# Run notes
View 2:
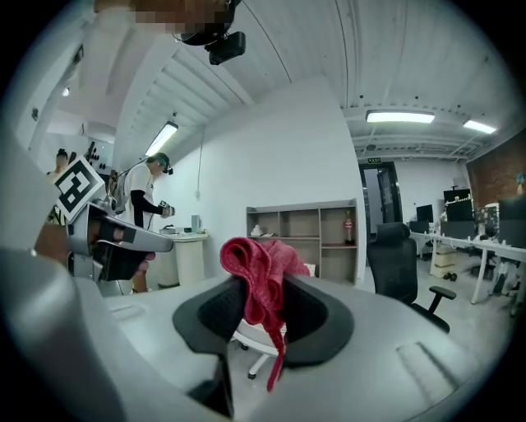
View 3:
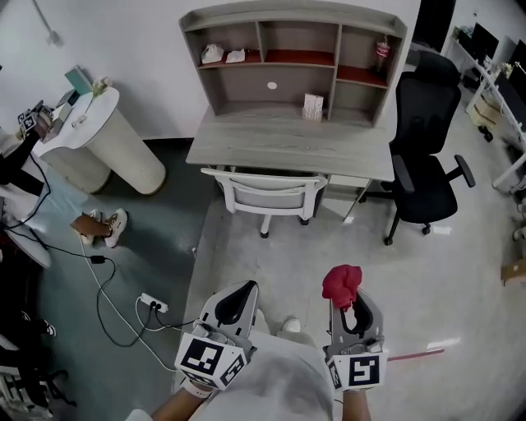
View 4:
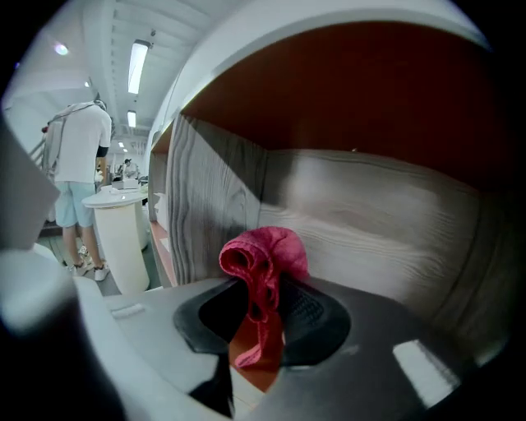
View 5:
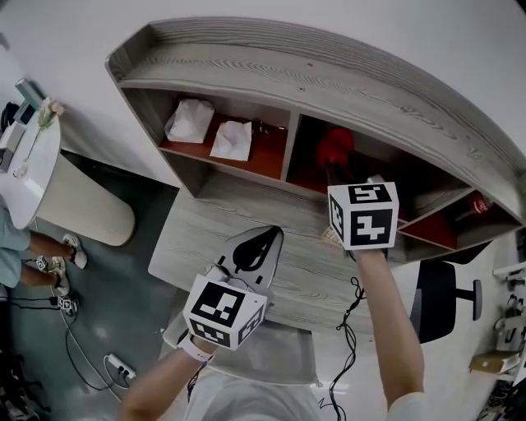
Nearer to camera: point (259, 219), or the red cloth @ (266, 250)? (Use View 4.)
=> The red cloth @ (266, 250)
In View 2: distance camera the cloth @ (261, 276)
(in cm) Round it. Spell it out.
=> Nine centimetres
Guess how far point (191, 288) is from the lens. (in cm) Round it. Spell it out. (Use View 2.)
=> Seven centimetres
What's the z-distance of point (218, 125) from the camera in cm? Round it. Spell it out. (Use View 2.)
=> One hundred sixty-nine centimetres
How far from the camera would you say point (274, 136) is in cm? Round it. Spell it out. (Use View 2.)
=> One hundred twenty-two centimetres
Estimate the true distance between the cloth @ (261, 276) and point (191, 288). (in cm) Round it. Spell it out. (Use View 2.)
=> Five centimetres
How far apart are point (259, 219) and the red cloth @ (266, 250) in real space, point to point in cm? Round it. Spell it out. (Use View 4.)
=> Eleven centimetres
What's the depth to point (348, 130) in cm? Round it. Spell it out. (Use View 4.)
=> Eight centimetres
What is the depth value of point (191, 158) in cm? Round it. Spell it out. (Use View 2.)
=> One hundred ninety-four centimetres
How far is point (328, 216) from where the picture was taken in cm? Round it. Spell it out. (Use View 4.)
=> Fourteen centimetres
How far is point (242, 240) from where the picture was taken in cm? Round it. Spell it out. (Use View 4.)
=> Ten centimetres
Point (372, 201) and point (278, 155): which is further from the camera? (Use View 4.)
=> Point (278, 155)
